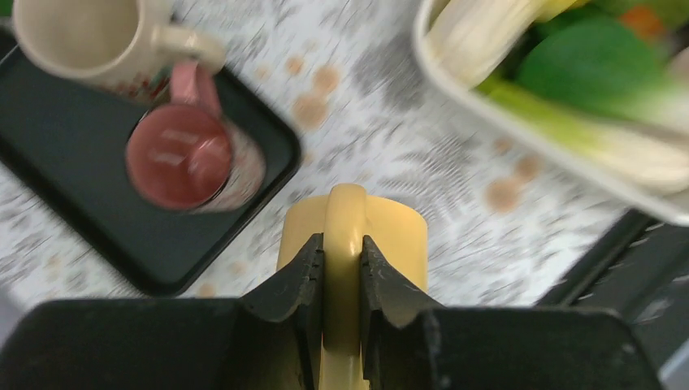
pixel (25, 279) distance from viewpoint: 0.384 m
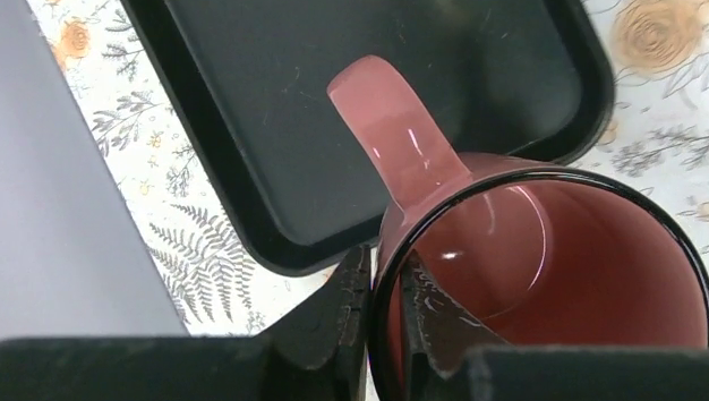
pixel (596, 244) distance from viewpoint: 0.152 m
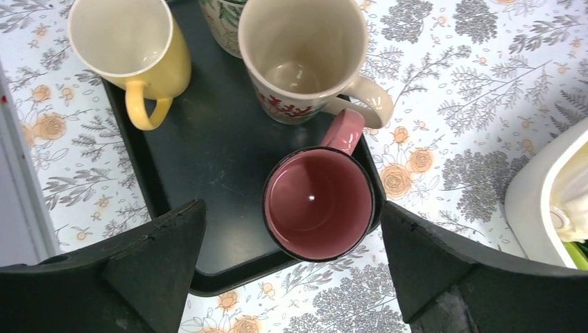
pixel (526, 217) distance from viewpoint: 0.308 m
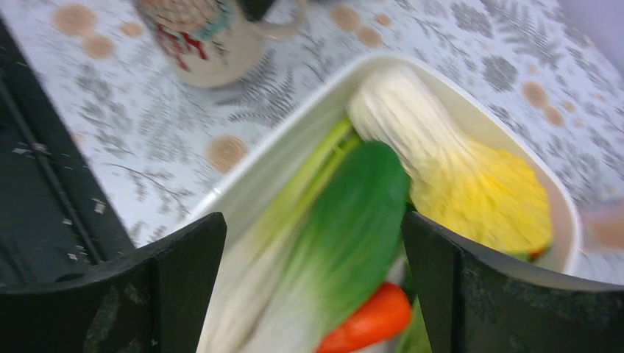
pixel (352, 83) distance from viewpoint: 0.306 m
